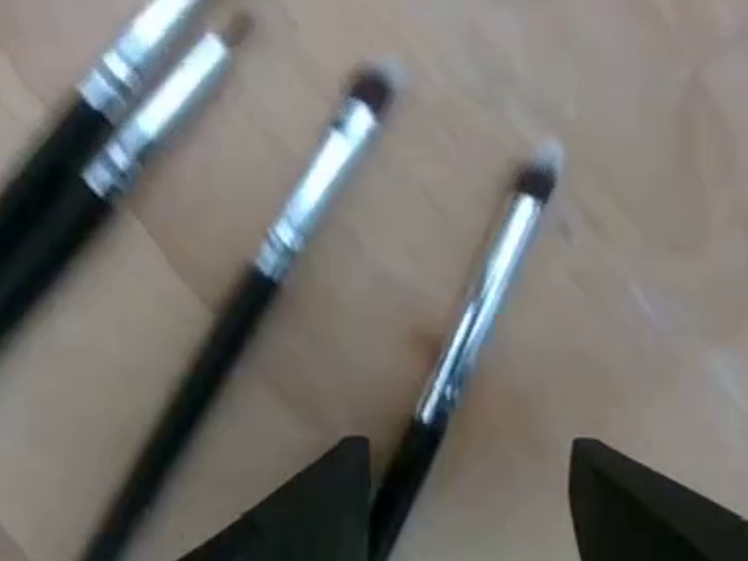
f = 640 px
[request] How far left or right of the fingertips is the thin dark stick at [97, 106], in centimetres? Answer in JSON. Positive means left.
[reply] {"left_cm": 5.3}
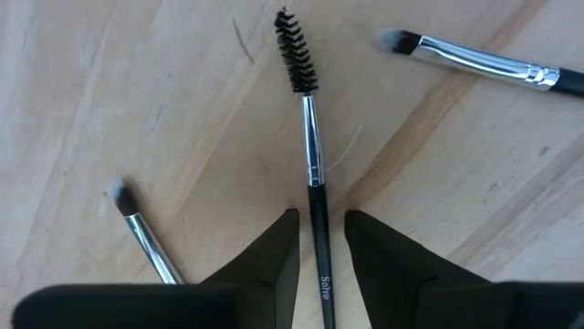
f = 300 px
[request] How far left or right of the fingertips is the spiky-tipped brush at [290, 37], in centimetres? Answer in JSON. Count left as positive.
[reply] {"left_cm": 1.1}
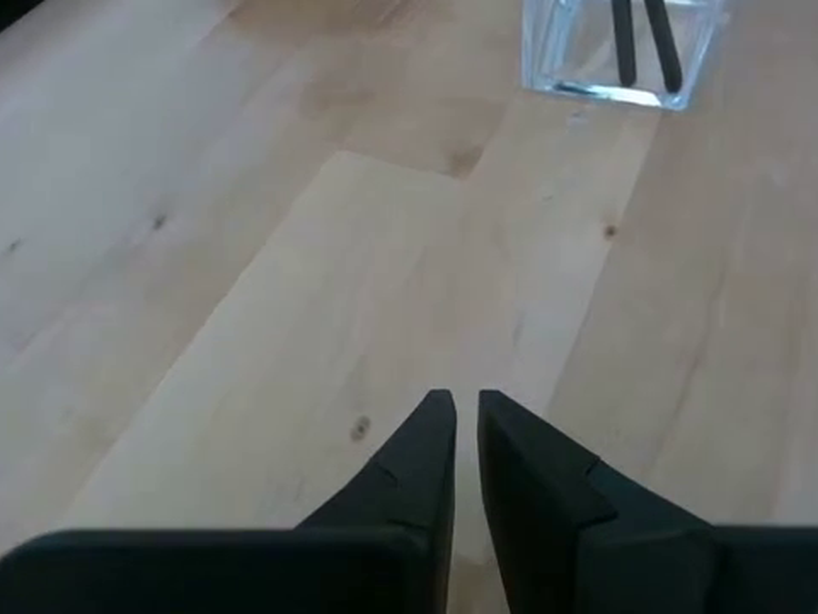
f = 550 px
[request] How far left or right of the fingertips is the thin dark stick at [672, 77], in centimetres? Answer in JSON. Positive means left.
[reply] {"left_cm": -7.4}
